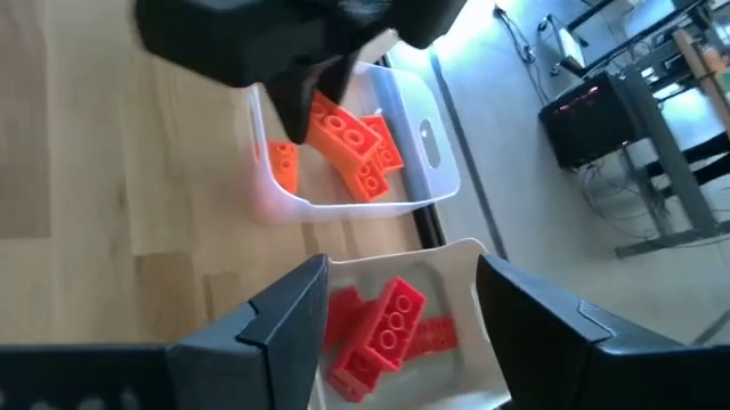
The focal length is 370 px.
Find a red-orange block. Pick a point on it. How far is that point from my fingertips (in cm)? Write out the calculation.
Where the fingertips would meet: pixel (408, 268), depth ≈ 10.9 cm
Red-orange block: pixel (366, 182), depth ≈ 37.8 cm
Forward = object depth − fingertip depth = 37.8 − 10.9 = 26.9 cm
Right of the fingertips ≈ -1.7 cm
Down from the fingertips ≈ -4.2 cm
Distance = √(forward² + right² + down²) = √(26.9² + (-1.7)² + (-4.2)²) = 27.3 cm
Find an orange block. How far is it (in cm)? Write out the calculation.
Location: (389, 160)
Edge pixels: (373, 116), (392, 170)
Apparent size = √((392 − 373)² + (170 − 116)²) = 57 px
Actual size ≈ 6.5 cm
Depth = focal length × actual size ÷ apparent size = 370 × 6.5 ÷ 57 = 42.2 cm
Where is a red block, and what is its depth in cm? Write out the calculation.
Location: (435, 337)
Edge pixels: (424, 320), (432, 353)
Apparent size = √((432 − 424)² + (353 − 320)²) = 34 px
Actual size ≈ 3.3 cm
Depth = focal length × actual size ÷ apparent size = 370 × 3.3 ÷ 34 = 35.9 cm
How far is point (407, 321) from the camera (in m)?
0.29
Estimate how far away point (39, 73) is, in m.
0.27
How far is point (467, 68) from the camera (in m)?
2.43
